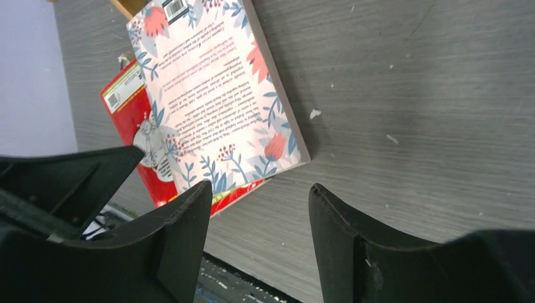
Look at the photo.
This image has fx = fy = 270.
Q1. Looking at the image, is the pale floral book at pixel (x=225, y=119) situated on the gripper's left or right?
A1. left

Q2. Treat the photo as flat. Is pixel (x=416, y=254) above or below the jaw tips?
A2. below

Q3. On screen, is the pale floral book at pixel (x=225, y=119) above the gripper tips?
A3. yes

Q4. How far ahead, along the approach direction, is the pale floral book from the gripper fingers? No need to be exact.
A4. 4 inches

